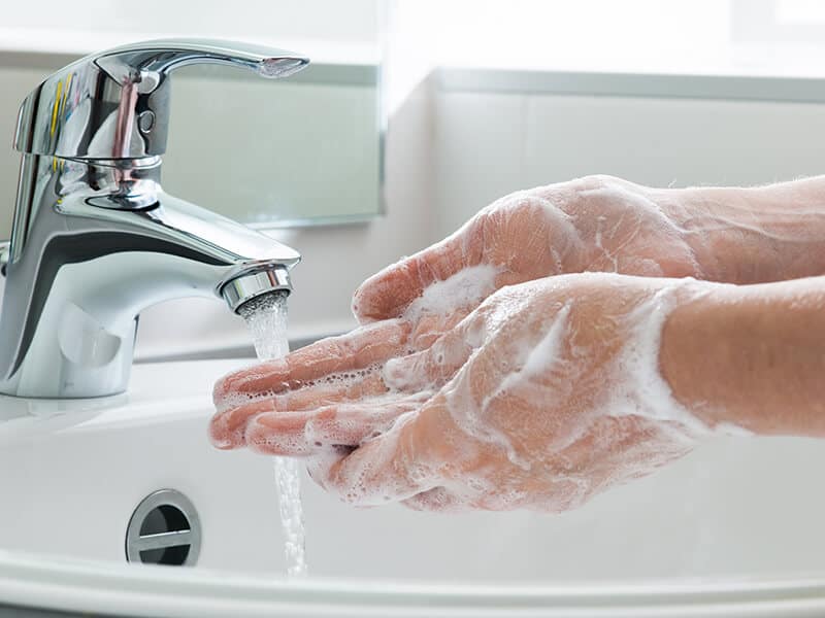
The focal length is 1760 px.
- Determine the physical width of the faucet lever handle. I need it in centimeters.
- 4.5 centimeters
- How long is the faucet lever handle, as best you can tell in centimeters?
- 12.0 centimeters
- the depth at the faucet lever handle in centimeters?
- 71.4 centimeters
